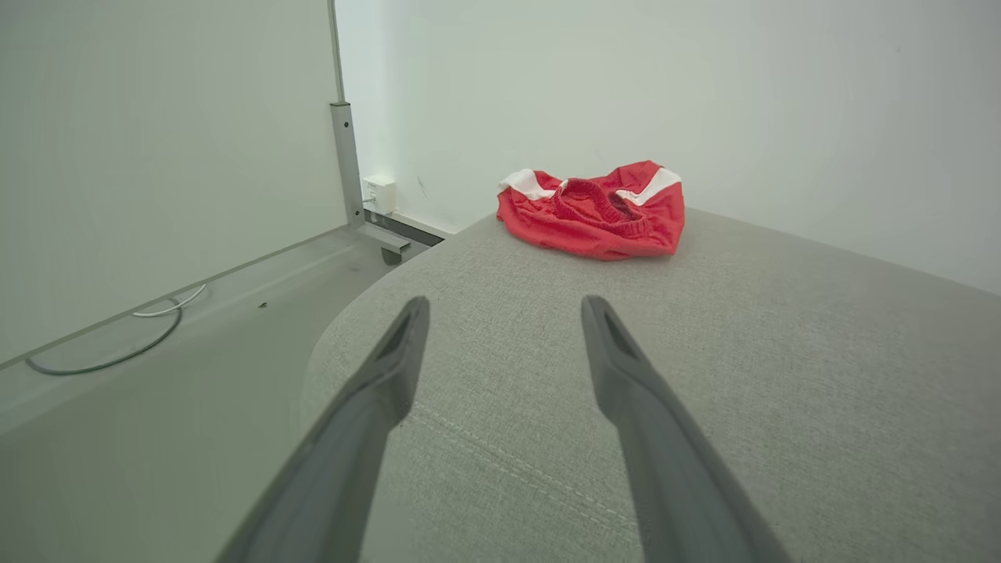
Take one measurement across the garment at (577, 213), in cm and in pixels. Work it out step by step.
True span ≈ 19.7 cm
Edge pixels: (498, 219), (683, 207)
Apparent span = √((683 - 498)² + (219 - 207)²) = 185 px
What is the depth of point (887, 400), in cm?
24.0
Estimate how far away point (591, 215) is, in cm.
41.4
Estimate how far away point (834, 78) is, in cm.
53.3
